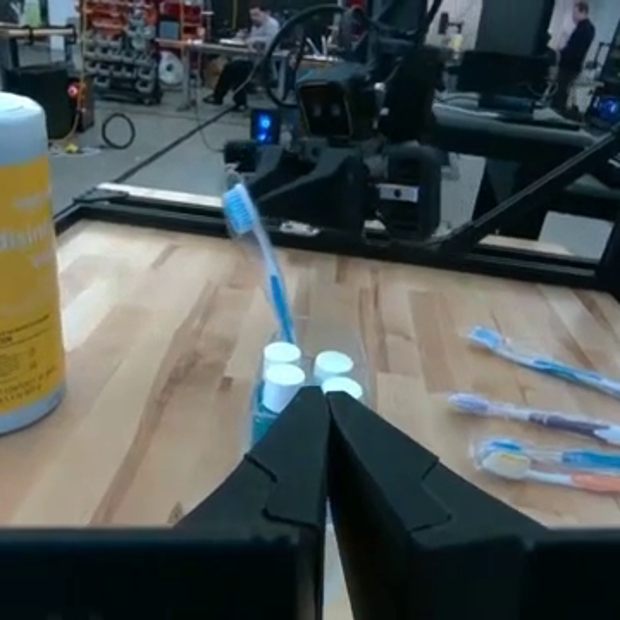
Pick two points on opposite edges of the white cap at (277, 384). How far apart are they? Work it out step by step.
Physical size ≈ 2.9 cm
Edge pixels: (262, 405), (293, 366)
Size in pixels = √((293 - 262)² + (405 - 366)²) = 50 px
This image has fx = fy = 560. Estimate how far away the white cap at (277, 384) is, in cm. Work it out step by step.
Depth = focal length · physical size / size in pixels = 560 · 2.9 / 50 = 32.5 cm
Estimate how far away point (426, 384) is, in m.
0.504
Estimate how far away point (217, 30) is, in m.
4.696
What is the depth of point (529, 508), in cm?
37.9
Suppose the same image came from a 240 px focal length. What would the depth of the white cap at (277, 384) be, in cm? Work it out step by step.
Depth = focal length · physical size / size in pixels = 240 · 2.9 / 50 = 13.9 cm
